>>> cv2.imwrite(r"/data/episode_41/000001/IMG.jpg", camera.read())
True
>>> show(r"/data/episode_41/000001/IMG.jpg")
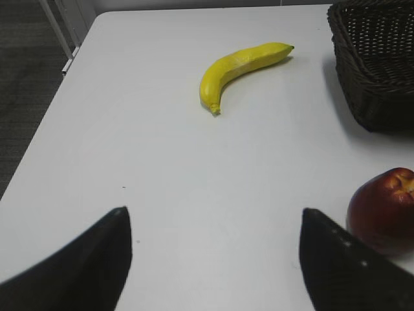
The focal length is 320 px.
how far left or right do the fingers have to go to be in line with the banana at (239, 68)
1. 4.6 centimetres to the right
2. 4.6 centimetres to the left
1
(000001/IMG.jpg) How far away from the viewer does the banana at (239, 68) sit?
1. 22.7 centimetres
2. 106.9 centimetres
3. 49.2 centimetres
3
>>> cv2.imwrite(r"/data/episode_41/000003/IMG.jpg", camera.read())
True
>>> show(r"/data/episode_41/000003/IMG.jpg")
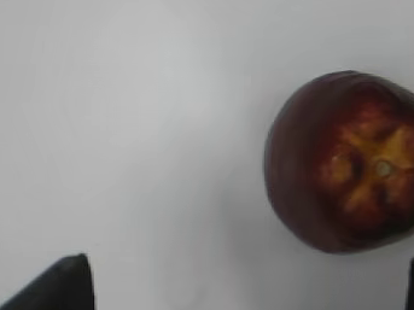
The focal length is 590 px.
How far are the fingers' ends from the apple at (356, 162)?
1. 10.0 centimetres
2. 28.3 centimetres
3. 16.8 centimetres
1
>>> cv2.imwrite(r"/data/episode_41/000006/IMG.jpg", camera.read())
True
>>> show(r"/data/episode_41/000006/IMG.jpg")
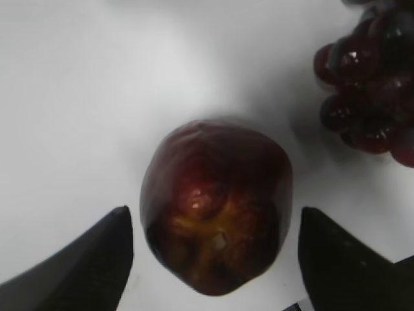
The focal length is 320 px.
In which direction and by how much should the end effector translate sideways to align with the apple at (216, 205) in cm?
0.1 centimetres to the right
